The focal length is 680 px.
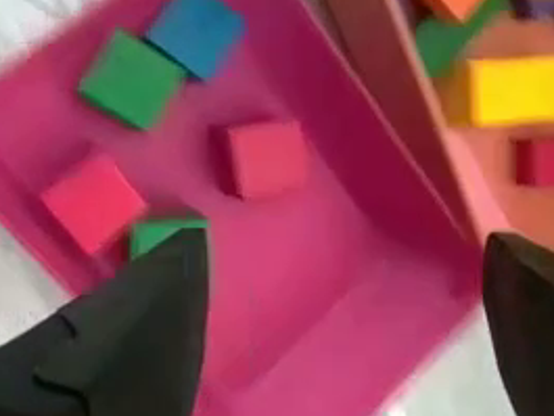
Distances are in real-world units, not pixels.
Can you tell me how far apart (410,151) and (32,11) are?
16.3 cm

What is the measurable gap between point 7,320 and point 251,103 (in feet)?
0.45

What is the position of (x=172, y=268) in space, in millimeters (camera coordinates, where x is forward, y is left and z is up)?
(93, 14, -8)

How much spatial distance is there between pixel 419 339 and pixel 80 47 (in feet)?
0.59

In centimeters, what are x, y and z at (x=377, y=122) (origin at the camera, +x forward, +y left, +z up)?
(27.1, -3.9, 3.4)

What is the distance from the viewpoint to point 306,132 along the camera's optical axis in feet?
1.05

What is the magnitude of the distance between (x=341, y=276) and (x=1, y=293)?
151 millimetres

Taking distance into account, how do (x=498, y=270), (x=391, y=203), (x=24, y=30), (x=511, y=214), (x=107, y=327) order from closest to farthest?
(x=107, y=327)
(x=498, y=270)
(x=24, y=30)
(x=391, y=203)
(x=511, y=214)

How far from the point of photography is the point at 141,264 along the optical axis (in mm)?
94

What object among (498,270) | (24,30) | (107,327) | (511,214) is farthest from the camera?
(511,214)

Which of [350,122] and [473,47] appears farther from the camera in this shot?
[473,47]

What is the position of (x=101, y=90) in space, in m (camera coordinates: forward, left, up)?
(0.255, 0.065, 0.043)

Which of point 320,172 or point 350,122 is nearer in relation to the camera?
point 350,122

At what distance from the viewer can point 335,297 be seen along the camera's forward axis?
0.33m

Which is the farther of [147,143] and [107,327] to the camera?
[147,143]

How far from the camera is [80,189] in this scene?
0.26 metres

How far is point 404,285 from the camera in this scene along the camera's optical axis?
32.7 centimetres

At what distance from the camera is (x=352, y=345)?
12.46 inches

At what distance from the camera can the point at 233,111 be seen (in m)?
0.30

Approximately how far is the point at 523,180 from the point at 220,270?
0.530 feet

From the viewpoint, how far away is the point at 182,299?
0.09 metres

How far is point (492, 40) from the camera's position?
344 mm

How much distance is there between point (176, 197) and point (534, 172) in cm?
17.8
